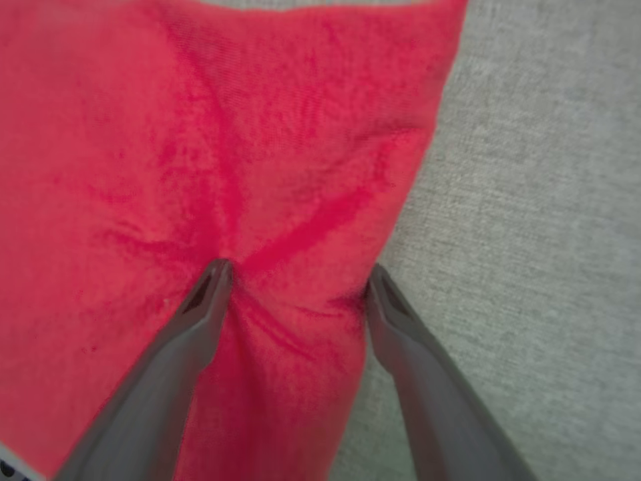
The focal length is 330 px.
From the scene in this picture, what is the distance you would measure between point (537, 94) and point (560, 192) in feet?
0.093

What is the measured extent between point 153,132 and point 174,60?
1.00 inches

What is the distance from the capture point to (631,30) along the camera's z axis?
95mm

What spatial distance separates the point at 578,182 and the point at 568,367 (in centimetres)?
5.0

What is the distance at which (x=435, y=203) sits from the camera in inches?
3.93

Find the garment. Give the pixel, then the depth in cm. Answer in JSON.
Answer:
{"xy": [55, 133], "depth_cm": 10.7}

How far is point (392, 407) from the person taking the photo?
100 millimetres

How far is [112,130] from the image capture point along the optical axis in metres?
0.106

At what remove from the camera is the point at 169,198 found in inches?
4.09

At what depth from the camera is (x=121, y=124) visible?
10.6 centimetres

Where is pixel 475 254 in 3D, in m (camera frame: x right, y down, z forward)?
(0.043, 0.004, 0.098)

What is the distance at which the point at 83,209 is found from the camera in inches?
4.14

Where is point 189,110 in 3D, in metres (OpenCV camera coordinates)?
(-0.044, -0.043, 0.104)

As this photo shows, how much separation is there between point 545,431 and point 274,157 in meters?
0.106

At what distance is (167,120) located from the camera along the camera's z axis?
0.344 feet
